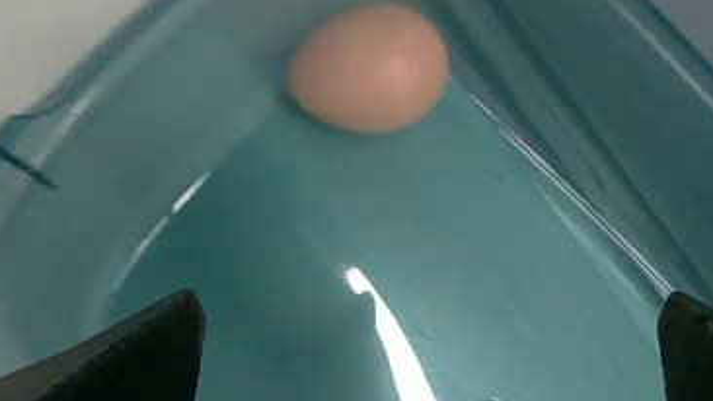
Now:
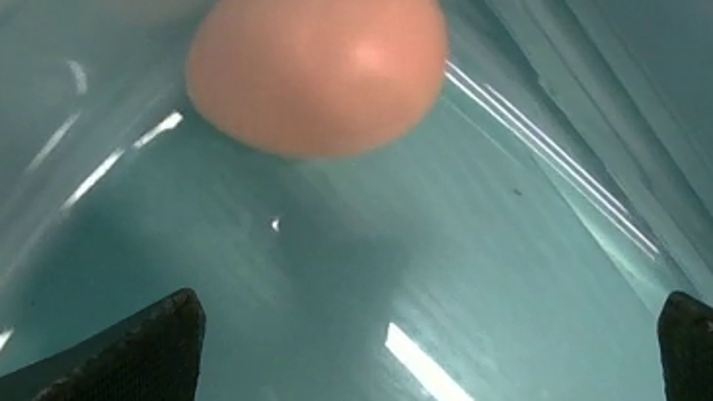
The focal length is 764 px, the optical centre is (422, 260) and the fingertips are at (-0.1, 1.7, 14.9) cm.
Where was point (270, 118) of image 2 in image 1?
[341, 99]
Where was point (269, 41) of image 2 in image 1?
[339, 57]
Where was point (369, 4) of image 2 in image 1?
[396, 35]
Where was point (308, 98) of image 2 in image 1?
[362, 88]
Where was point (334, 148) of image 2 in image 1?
[377, 122]
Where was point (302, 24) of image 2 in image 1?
[358, 47]
